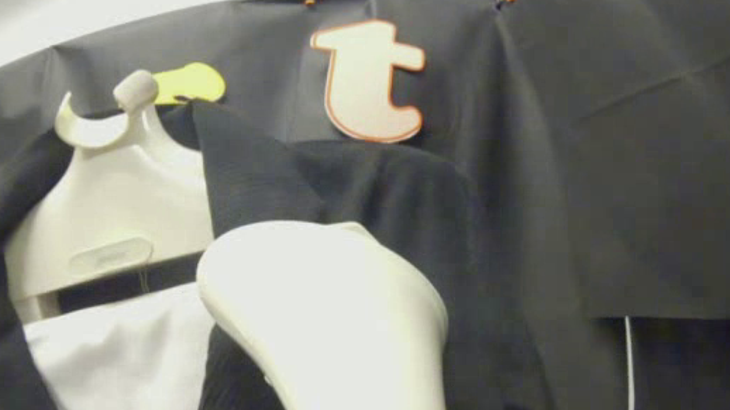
Please tell me the depth of the surface at <615, 110> as seen from the camera.
A) 13.9 cm
B) 28.9 cm
C) 59.8 cm
D) 124.1 cm
C)

Between the surface at <379, 50> and the surface at <461, 230>, how far is it?
A) 66.3 cm
B) 105.0 cm
C) 41.9 cm
D) 26.5 cm
A)

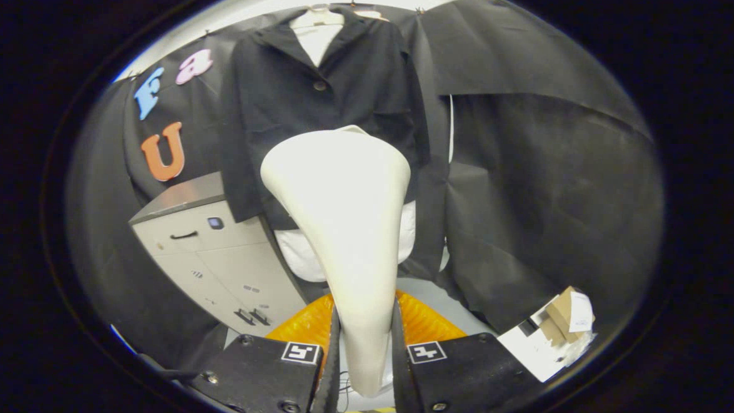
Please tell me the depth of the surface at <479, 154> as seen from the camera.
A) 39.4 cm
B) 78.5 cm
B)

Between the surface at <479, 154> and the surface at <354, 88>, how far is it?
A) 144.5 cm
B) 69.6 cm
B)

